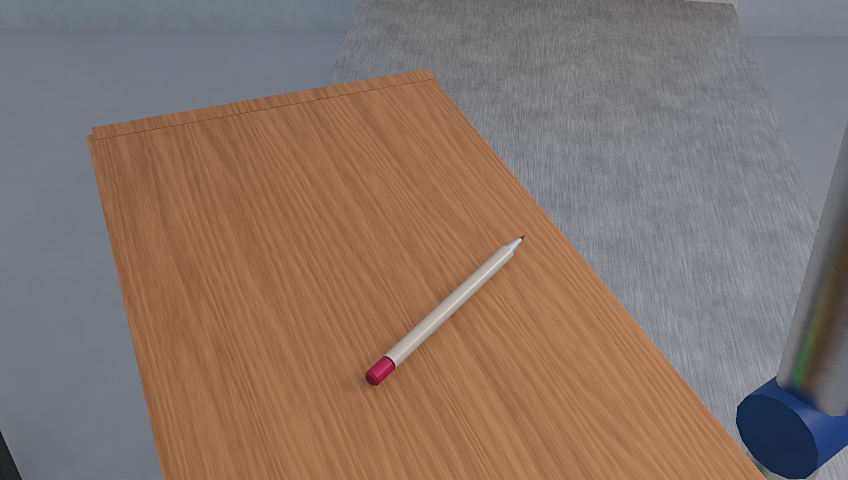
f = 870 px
What's the distance to the pen at (440, 314) from the camera position in mm?
=> 374 mm.
closer to camera: point (271, 402) or point (241, 86)?
=> Point (271, 402).
distance from camera to point (795, 285) in mm?
=> 1258 mm.
Depth of point (532, 58) minus depth of point (485, 435) in mm?
=> 1418 mm.
